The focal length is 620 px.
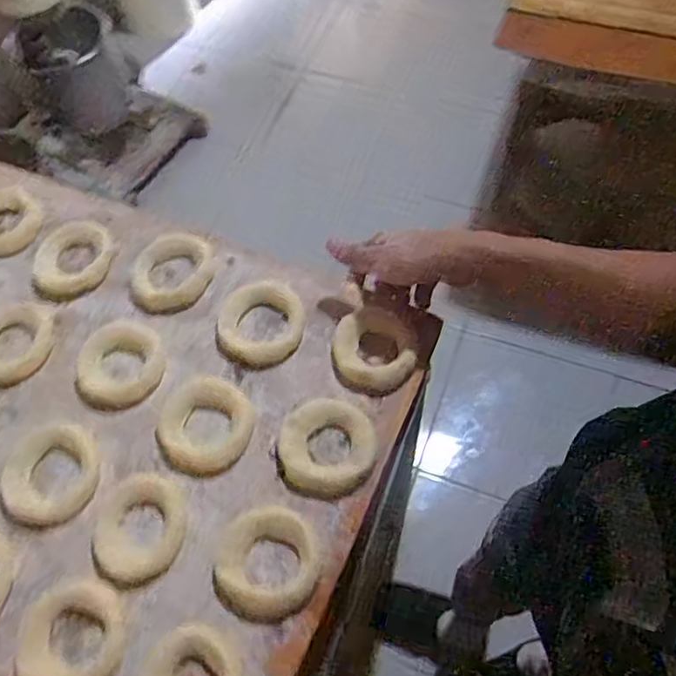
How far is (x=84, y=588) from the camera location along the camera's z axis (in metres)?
0.50

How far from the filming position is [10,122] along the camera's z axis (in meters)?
1.68

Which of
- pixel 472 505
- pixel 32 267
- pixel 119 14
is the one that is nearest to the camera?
pixel 32 267

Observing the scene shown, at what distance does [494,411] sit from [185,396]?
1.20 m

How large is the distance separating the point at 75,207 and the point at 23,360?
7.34 inches

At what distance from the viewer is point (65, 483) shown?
1.746 feet

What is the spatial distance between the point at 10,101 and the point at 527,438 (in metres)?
1.64

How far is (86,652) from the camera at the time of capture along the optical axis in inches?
18.76

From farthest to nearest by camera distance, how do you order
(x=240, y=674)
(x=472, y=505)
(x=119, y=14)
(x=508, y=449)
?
(x=119, y=14), (x=508, y=449), (x=472, y=505), (x=240, y=674)

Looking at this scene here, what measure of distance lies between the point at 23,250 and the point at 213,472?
0.32 meters

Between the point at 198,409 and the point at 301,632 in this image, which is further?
the point at 198,409

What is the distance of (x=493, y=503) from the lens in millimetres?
1489

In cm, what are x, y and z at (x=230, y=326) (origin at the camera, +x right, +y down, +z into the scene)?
(-10.1, -1.1, 59.0)

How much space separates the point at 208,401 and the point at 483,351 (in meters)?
1.19

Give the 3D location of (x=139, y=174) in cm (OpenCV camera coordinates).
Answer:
(-62.9, -51.9, 197.8)

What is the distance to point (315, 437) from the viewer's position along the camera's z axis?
544 mm

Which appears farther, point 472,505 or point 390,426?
point 472,505

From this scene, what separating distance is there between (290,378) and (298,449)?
0.07 metres

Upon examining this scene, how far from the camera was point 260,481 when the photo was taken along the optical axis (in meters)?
0.53

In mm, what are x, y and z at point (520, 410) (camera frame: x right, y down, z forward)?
(471, 188, 1599)

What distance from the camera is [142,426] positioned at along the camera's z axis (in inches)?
21.98

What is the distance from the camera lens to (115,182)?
6.363 ft

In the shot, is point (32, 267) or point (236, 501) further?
point (32, 267)
